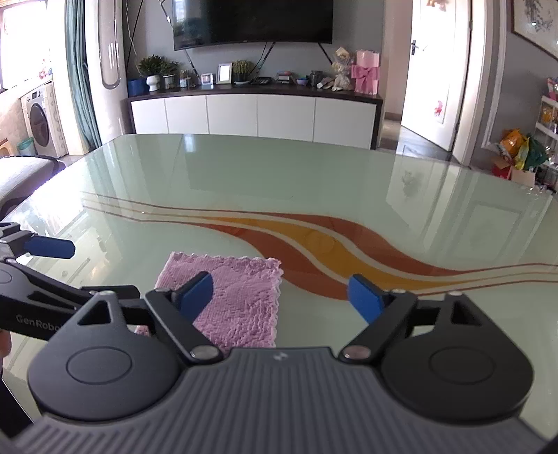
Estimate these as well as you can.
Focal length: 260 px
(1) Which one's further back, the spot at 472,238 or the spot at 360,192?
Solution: the spot at 360,192
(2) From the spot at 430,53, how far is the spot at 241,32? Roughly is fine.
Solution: 170 cm
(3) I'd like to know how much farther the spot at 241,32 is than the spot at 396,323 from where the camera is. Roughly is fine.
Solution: 138 cm
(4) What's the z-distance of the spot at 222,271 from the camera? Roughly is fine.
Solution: 24 cm
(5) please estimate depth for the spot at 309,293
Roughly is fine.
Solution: 25 cm
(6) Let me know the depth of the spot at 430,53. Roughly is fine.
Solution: 174 cm
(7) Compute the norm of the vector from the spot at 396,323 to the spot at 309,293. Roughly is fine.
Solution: 19 cm
